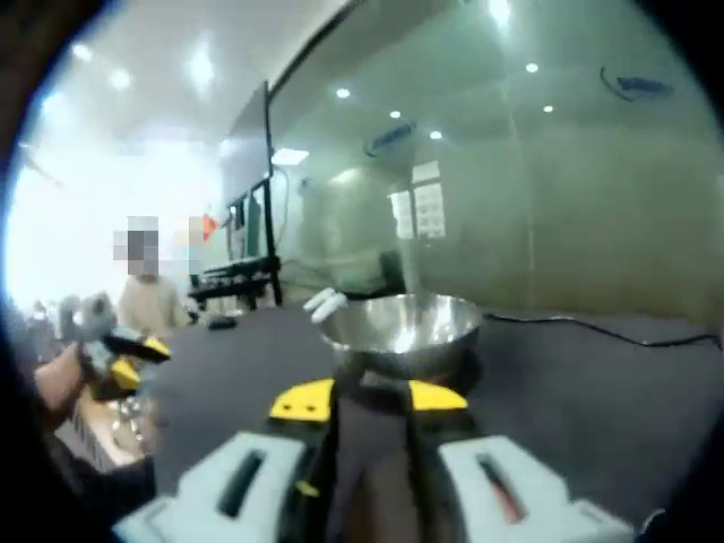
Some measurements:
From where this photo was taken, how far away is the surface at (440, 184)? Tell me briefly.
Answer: That's 608 mm.
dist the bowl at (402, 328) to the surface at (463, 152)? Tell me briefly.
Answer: That's roughly 478 mm.
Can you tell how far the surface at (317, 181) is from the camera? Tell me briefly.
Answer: The surface at (317, 181) sits about 1059 mm away.
